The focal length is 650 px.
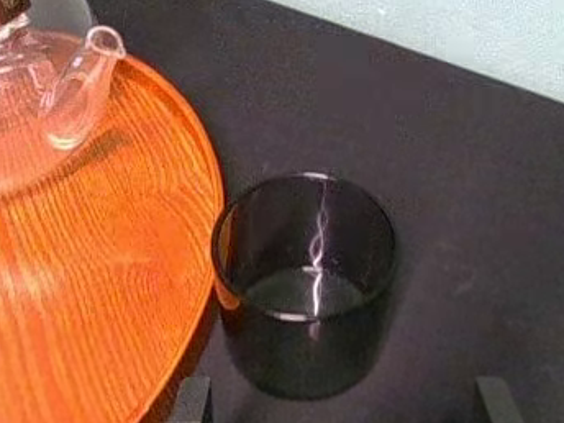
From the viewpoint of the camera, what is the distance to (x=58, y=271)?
0.951 feet

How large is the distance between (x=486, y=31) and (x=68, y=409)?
29.3 centimetres

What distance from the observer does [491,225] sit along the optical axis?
300 mm

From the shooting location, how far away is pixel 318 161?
0.33 metres

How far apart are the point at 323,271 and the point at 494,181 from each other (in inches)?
4.11

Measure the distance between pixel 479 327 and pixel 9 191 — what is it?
0.22 meters

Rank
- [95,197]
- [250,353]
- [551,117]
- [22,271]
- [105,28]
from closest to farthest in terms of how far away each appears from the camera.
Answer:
[250,353] < [105,28] < [22,271] < [95,197] < [551,117]

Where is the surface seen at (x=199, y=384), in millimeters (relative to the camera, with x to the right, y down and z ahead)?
(-22, 46, 175)

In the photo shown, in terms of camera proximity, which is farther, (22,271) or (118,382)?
(22,271)

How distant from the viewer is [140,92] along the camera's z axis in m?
0.37

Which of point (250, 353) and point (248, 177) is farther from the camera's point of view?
point (248, 177)

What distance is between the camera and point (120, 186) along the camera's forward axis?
12.76 inches

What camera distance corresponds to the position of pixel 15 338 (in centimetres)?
26.6

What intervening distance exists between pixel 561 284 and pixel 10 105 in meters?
0.25

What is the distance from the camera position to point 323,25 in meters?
0.42

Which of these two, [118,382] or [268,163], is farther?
[268,163]

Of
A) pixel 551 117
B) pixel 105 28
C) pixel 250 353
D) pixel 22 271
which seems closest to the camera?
pixel 250 353

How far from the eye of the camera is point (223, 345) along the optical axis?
26.3 cm

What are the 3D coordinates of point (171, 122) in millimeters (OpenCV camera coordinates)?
(-60, -49, 357)

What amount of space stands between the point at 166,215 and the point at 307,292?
0.262ft

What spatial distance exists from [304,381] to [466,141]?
0.558 feet

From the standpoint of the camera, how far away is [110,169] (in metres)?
0.33

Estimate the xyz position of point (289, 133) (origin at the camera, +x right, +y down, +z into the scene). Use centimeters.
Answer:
(0.4, -4.2, 35.0)
